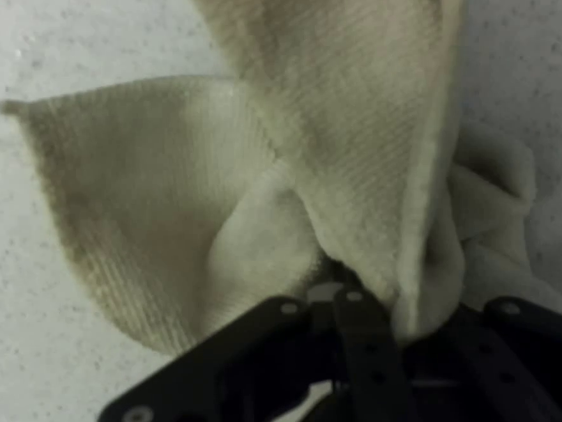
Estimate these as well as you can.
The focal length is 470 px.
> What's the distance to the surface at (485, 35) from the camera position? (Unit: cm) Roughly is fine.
15 centimetres
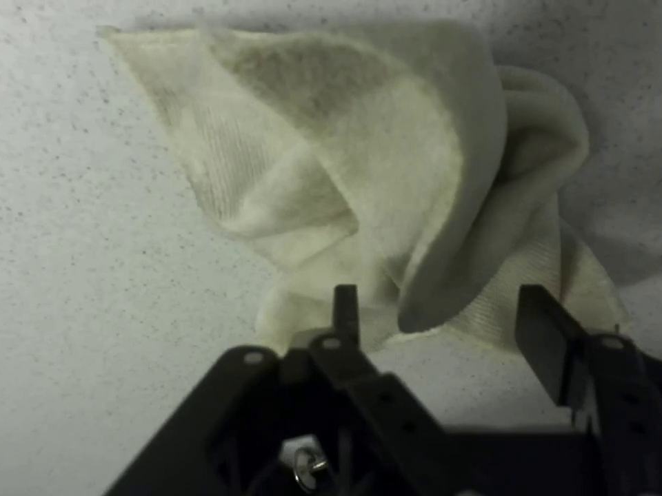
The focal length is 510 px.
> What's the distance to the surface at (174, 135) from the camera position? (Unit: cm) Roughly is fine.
21 centimetres
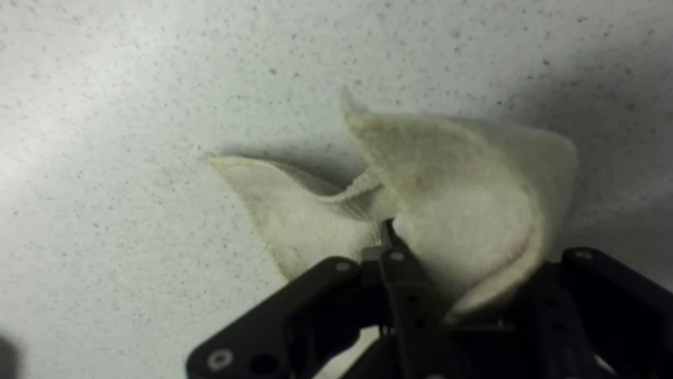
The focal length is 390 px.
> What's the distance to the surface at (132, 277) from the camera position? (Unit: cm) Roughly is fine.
22 centimetres
